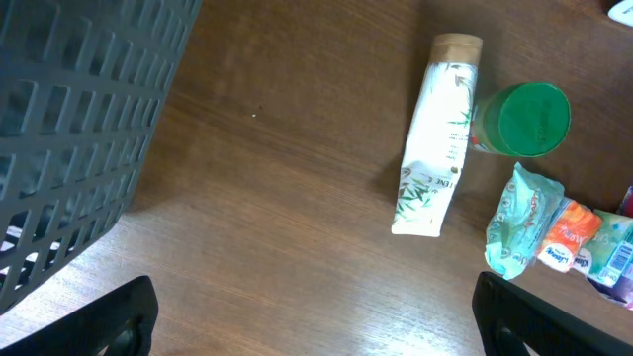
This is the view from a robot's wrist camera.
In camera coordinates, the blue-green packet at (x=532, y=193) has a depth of 33.6 centimeters.
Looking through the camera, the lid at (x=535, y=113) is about 28.0 centimeters away.
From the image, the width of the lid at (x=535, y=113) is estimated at 6.5 centimeters.
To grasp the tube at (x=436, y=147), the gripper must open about 5.7 centimeters.
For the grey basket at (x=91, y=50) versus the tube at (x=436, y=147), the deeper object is the tube.
